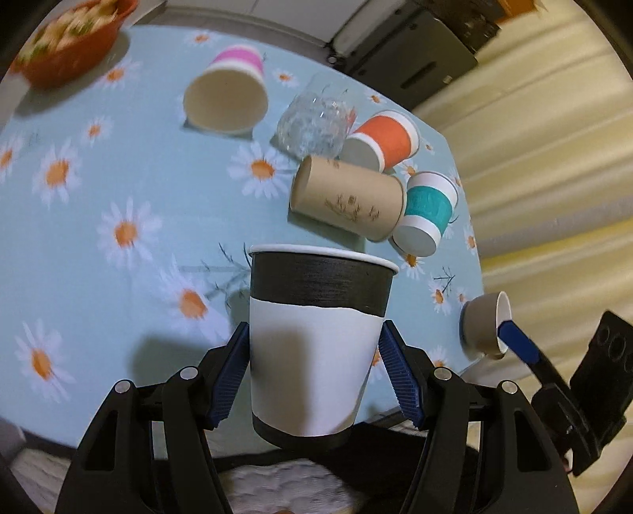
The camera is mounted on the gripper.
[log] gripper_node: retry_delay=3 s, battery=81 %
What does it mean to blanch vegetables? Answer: Boil briefly, then cool in ice water
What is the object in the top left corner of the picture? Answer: An orange-red bowl of food
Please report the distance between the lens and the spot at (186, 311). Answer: 15.6 cm.
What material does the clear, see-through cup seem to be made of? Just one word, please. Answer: Glass
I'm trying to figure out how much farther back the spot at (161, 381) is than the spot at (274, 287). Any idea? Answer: 4.1 cm.
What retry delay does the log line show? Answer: The log line shows a retry delay of 3 s.
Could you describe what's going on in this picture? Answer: A gripper is around a paper cup above a table covered with a light blue, daisy-patterned cloth. Several other cups are on the table, some lying on their sides, with an orange-red bowl in the corner. Pale yellow curtains hang on the right.
